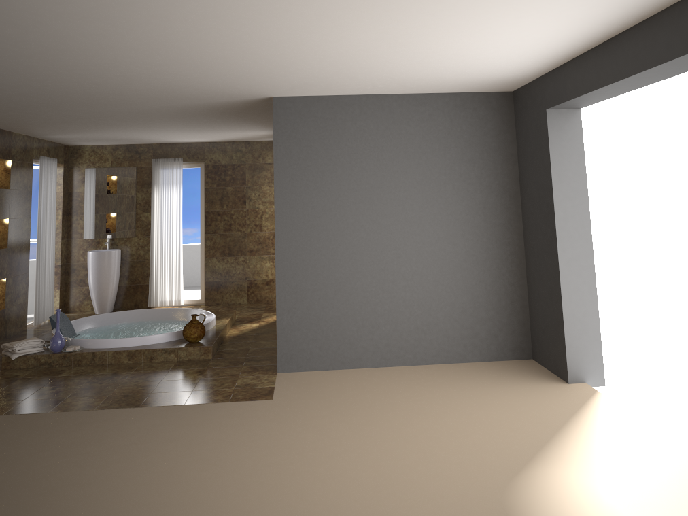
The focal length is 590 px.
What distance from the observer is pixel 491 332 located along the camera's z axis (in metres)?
5.69

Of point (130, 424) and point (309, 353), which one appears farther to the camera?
point (309, 353)

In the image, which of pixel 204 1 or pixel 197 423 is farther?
pixel 197 423

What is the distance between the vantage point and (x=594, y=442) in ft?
12.7

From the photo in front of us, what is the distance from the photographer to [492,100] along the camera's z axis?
5.50 meters

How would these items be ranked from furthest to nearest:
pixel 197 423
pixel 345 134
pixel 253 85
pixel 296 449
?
pixel 345 134 → pixel 253 85 → pixel 197 423 → pixel 296 449

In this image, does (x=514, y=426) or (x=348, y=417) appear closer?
(x=514, y=426)

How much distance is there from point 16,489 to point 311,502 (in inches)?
64.6

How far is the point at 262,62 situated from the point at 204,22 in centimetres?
97

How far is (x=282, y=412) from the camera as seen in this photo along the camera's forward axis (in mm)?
4601

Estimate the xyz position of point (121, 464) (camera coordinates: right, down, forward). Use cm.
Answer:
(-131, 118, 382)

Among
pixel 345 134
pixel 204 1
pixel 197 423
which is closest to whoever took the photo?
pixel 204 1

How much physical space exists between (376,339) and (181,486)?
8.05 feet

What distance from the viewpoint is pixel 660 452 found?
3.71 m

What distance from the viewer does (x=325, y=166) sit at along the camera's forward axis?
546 cm

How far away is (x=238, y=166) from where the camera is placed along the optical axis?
361 inches

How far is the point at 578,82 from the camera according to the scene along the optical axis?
13.7 ft

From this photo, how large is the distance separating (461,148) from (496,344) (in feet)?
5.97

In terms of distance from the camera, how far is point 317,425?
170 inches

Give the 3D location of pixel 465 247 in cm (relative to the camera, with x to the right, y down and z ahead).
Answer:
(113, -10, 561)

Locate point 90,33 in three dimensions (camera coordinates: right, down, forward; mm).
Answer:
(-1468, -1269, 3195)

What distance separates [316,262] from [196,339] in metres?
1.63

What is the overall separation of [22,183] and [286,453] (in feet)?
18.6
